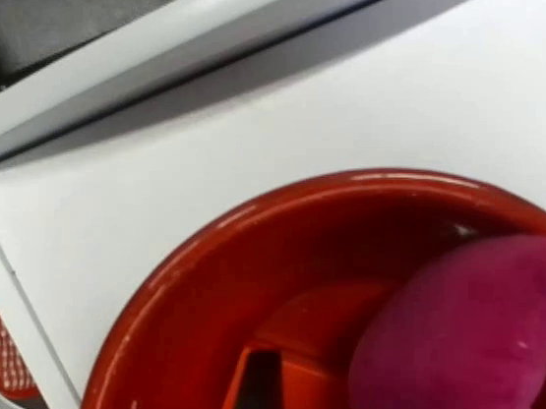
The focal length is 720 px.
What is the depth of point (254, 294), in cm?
21.8
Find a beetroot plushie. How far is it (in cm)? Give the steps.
Location: (455, 348)
Endpoints: (379, 313), (543, 382)
Size in pixels = sqrt((543 - 379)^2 + (382 - 313)^2) = 178 px
Real size ≈ 4.7 cm
Distance from the camera = focal length * real size / size in pixels = 720 * 4.7 / 178 = 19.0 cm
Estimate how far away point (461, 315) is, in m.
0.18
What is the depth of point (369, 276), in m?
0.23
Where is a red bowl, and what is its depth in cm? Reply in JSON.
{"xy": [337, 235], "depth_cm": 20.4}
